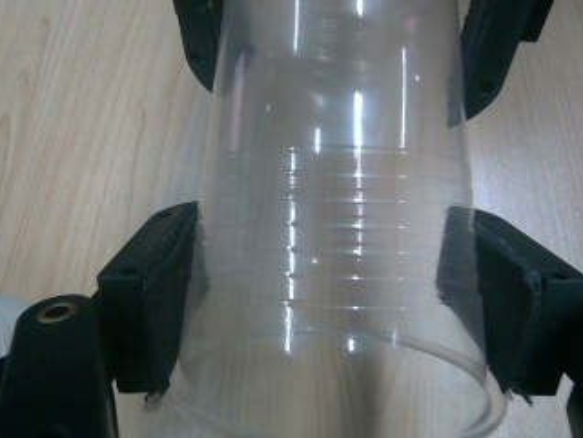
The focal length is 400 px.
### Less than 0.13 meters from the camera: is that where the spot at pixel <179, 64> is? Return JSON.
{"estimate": false}

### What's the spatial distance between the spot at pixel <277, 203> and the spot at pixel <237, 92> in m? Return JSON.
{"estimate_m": 0.027}

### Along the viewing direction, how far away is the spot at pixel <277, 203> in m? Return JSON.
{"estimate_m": 0.077}

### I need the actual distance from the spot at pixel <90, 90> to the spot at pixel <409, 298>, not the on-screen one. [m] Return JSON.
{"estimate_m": 0.241}

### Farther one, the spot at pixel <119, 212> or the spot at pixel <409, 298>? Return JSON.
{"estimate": "spot at pixel <119, 212>"}

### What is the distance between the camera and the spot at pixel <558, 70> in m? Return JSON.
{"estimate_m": 0.199}

